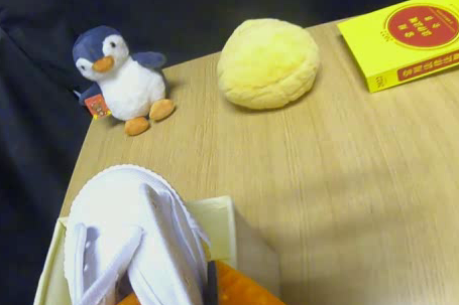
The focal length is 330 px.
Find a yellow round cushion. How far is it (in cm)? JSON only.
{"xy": [267, 64], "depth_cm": 45.1}
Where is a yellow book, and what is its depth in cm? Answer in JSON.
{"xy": [421, 36], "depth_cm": 42.0}
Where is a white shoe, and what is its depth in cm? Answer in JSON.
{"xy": [136, 254], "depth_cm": 11.7}
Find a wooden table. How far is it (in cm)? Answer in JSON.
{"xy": [397, 187], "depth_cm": 34.7}
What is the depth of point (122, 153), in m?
0.595
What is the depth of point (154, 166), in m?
0.541
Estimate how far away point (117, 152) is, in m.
0.604
